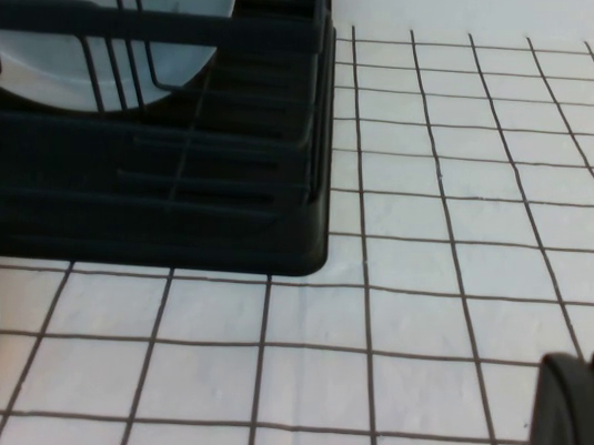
How far into the scene is the spot at (151, 66), counting from the camera?
Roughly 0.421 meters.
the spot at (345, 297) further from lens than the spot at (372, 138)
(Y/N)
N.
Measure how far the spot at (210, 92) and the spot at (151, 66) are from each other.
Roughly 0.062 meters.
Estimate how far from the lens the spot at (394, 277) is.
Roughly 0.370 meters.
Give me the range from the camera to the spot at (210, 92).
Roughly 0.475 meters.
Please tell me the depth of the spot at (261, 332) as seen from the camera.
Roughly 0.336 meters.
